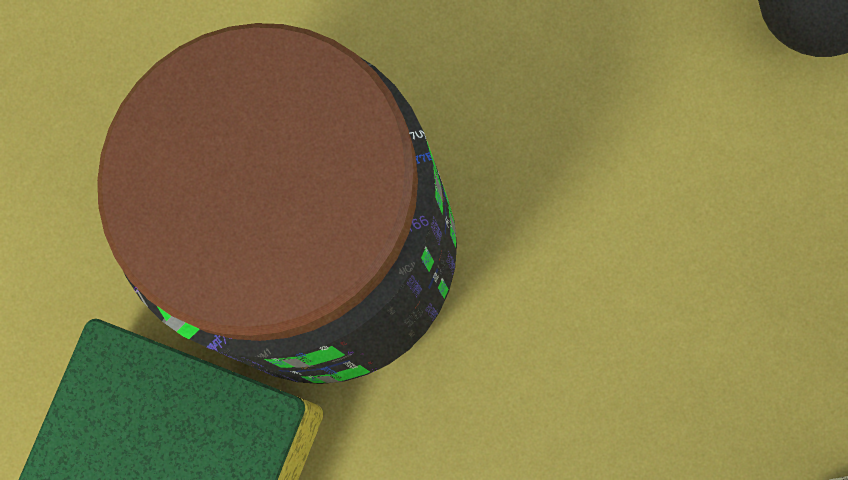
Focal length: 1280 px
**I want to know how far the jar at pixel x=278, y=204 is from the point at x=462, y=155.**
Best guess: 0.120 metres.

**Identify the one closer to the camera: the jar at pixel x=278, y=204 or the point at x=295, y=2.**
The closer one is the jar at pixel x=278, y=204.

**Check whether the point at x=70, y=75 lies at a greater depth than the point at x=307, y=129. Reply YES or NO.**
YES

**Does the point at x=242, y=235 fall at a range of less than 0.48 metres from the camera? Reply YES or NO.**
YES

